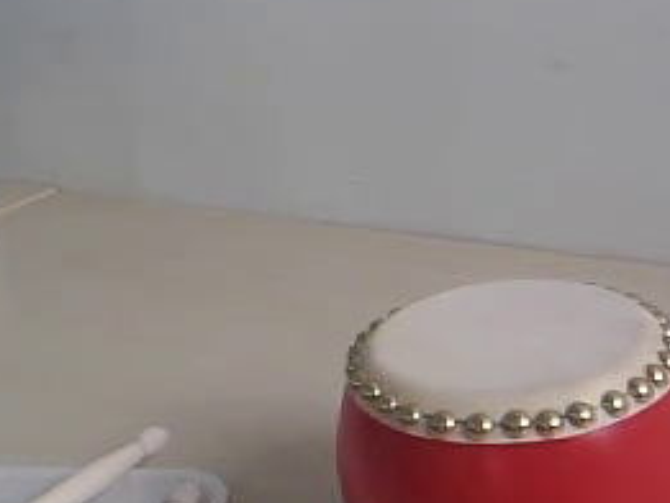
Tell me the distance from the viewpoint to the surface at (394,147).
86.6 cm.
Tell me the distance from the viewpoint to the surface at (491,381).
42.9 cm.
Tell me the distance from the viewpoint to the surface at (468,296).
50.1 cm.
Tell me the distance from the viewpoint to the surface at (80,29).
102.5 cm.
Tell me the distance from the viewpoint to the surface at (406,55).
82.4 cm.
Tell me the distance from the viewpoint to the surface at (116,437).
66.8 cm.
